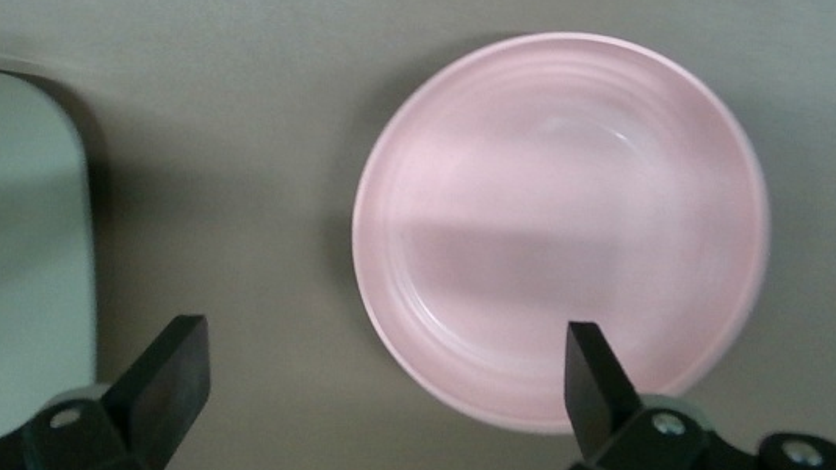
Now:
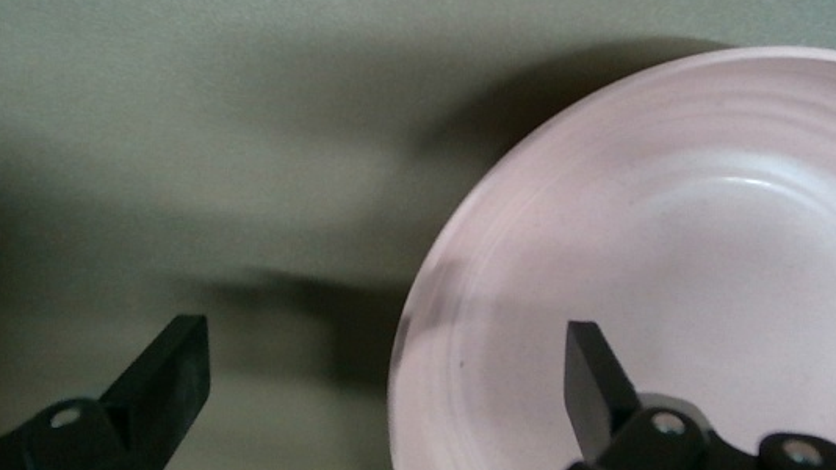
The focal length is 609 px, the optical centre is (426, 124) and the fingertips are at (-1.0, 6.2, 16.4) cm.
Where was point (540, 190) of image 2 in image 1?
[432, 126]
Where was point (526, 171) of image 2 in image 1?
[420, 114]
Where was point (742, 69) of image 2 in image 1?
[539, 47]
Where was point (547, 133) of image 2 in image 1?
[427, 89]
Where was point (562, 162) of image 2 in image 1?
[443, 107]
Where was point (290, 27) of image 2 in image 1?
[288, 40]
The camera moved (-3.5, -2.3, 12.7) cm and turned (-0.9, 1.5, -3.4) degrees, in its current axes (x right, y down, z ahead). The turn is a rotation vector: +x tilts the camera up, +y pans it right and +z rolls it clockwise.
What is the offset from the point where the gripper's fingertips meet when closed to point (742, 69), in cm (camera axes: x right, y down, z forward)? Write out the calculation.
In image 1: (539, 47)
Lens distortion: small
Corrected for the turn = (539, 47) rotated by (0.9, -1.5, 3.4) degrees = (527, 44)
Disparity in x = 527 − 742 = -215 px
Pixels from centre = 527 − 426 = 101 px
Depth = (focal length × move right − pixels from centre × move ahead) ÷ disparity = (609 × (-3.5) − 101 × 12.7) ÷ (-215) = (-2131.5 − 1282.7) ÷ (-215) = -3414.2 ÷ (-215) = 15.9 cm
Right of the camera = (x − centre x) × depth ÷ focal length = (742 − 426) × 15.9 ÷ 609 = 8.3 cm
Down from the camera = (y − centre y) × depth ÷ focal length = (69 − 124) × 15.9 ÷ 609 = -1.4 cm
From the fingertips = (right, down, depth) − fingertips = (8.3, -1.4, 15.9) − (-1.0, 6.2, 16.4) = (9.3, -7.6, -0.5) cm
Would closing now pinch that exact spot? no
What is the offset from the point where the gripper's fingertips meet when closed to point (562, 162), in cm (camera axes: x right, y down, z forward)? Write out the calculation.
In image 1: (443, 107)
Lens distortion: small
Corrected for the turn = (443, 107) rotated by (0.9, -1.5, 3.4) degrees = (428, 98)
Disparity in x = 428 − 562 = -134 px
Pixels from centre = 428 − 426 = 2 px
Depth = (focal length × move right − pixels from centre × move ahead) ÷ disparity = (609 × (-3.5) − 2 × 12.7) ÷ (-134) = (-2131.5 − 25.4) ÷ (-134) = -2156.9 ÷ (-134) = 16.1 cm
Right of the camera = (x − centre x) × depth ÷ focal length = (562 − 426) × 16.1 ÷ 609 = 3.6 cm
Down from the camera = (y − centre y) × depth ÷ focal length = (162 − 124) × 16.1 ÷ 609 = 1.0 cm
From the fingertips = (right, down, depth) − fingertips = (3.6, 1.0, 16.1) − (-1.0, 6.2, 16.4) = (4.6, -5.2, -0.3) cm
Would closing now pinch that exact spot? no
